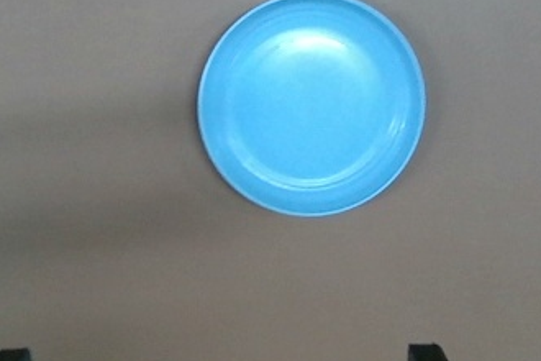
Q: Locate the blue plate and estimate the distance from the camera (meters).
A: (312, 104), 0.573 meters
